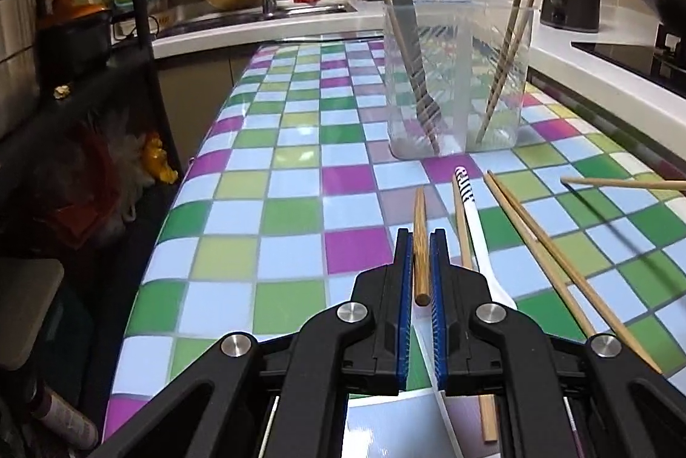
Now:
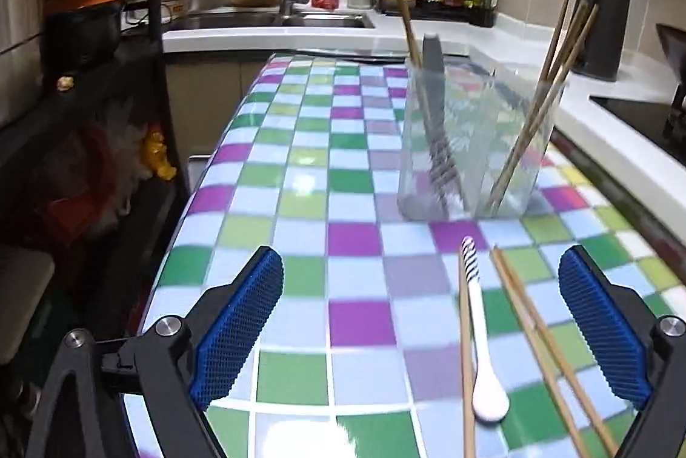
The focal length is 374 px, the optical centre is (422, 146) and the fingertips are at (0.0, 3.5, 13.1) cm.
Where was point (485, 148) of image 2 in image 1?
[469, 93]
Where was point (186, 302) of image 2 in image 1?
[188, 250]
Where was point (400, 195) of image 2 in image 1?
[391, 140]
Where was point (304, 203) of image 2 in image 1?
[298, 156]
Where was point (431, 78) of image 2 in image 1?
[401, 10]
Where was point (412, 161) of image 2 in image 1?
[401, 111]
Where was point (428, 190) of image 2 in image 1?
[418, 133]
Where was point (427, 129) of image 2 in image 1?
[405, 63]
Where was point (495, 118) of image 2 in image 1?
[477, 71]
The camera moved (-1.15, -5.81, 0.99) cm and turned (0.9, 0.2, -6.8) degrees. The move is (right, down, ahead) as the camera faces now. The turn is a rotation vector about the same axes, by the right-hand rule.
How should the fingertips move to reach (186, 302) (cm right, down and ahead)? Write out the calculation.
Same point in image 1: (188, 250)
Lens distortion: too large to triangulate
Depth: about 22.6 cm
Right of the camera: about -18.0 cm
Down from the camera: about 12.0 cm
From the fingertips = (right, down, depth) - fingertips = (-18.0, 12.0, 22.6) - (0.0, 3.5, 13.1) = (-18.0, 8.5, 9.5) cm
Between the fingers? no
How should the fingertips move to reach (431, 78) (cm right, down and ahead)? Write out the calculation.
Same point in image 1: (401, 10)
Lens distortion: too large to triangulate
Depth: about 30.4 cm
Right of the camera = (x - centre x) * depth / focal length = (431 - 422) * 30.4 / 374 = 0.7 cm
Down from the camera = (y - centre y) * depth / focal length = (78 - 146) * 30.4 / 374 = -5.5 cm
From the fingertips = (right, down, depth) - fingertips = (0.7, -5.5, 30.4) - (0.0, 3.5, 13.1) = (0.7, -9.0, 17.3) cm
Between the fingers? no
